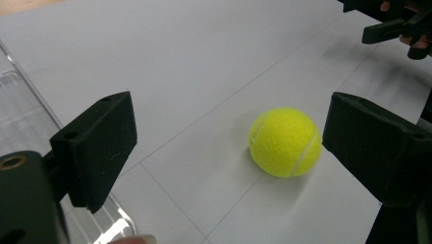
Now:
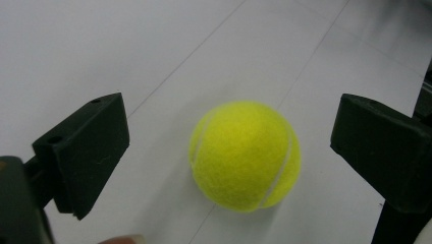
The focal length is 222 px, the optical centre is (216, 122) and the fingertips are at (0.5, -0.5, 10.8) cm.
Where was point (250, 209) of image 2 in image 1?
[286, 175]
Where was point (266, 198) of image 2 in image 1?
[296, 168]
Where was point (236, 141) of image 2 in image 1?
[280, 129]
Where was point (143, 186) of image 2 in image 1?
[207, 162]
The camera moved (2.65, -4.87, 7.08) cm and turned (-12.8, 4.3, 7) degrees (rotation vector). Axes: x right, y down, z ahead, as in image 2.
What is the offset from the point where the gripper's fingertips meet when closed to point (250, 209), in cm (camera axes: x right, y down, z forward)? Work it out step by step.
Match in image 1: (286, 175)
Lens distortion: small
With the camera's turn undone = (286, 175) rotated by (12.8, -4.3, -7) degrees = (269, 117)
Disparity in y = 117 - 209 = -92 px
Pixels from centre = 117 - 122 = -5 px
Depth = (focal length * move down - pixels from centre * move ahead) / disparity = (222 * (-4.87) - (-5) * 7.08) / (-92) = (-1081.14 - (-35.4)) / (-92) = -1045.74 / (-92) = 11.4 cm
Right of the camera = (x - centre x) * depth / focal length = (250 - 216) * 11.4 / 222 = 1.7 cm
Down from the camera = (y - centre y) * depth / focal length = (209 - 122) * 11.4 / 222 = 4.5 cm
From the fingertips = (right, down, depth) - fingertips = (1.7, 4.5, 11.4) - (0.5, -0.5, 10.8) = (1.2, 5.0, 0.6) cm
Between the fingers? no
